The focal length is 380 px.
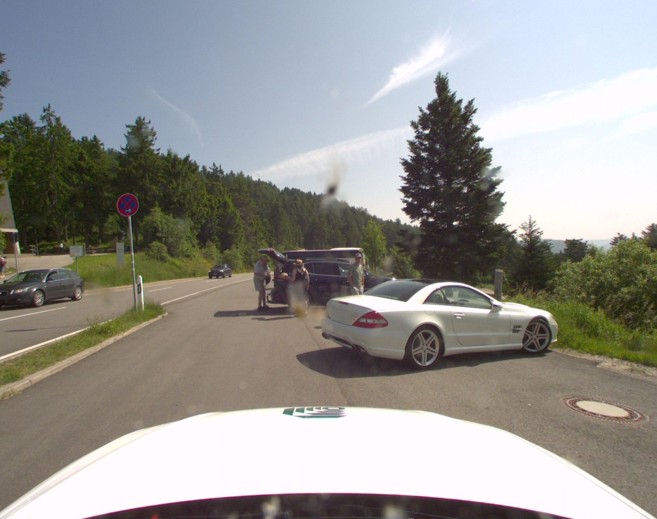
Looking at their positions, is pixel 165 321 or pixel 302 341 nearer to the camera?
pixel 302 341

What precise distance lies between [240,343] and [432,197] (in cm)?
1490

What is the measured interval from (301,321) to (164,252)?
39620mm

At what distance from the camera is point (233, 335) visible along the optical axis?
7.88 meters

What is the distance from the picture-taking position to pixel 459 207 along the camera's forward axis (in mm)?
20053

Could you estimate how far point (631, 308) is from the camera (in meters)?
19.9

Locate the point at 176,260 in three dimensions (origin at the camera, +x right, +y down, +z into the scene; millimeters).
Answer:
(-19393, 166, 47038)

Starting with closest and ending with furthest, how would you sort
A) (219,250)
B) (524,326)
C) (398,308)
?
1. (398,308)
2. (524,326)
3. (219,250)

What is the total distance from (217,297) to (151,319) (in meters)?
6.62

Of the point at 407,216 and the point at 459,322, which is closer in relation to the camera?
the point at 459,322

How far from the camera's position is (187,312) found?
11.3m

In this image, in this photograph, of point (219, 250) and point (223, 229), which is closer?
point (219, 250)

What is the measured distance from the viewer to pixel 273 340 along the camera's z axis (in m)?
7.46

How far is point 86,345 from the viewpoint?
652 centimetres

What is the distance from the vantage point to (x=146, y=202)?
63.3 metres

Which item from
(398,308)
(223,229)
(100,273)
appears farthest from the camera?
(223,229)

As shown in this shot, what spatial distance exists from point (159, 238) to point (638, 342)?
51.1m

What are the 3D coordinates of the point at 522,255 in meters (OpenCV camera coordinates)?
(14.59, -0.26, 29.44)

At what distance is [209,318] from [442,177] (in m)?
14.4

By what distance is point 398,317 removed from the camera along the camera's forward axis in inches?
222

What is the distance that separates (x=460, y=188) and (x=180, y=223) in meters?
41.2

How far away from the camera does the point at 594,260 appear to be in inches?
844

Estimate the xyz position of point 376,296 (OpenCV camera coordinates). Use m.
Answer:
(0.76, 0.59, 6.16)
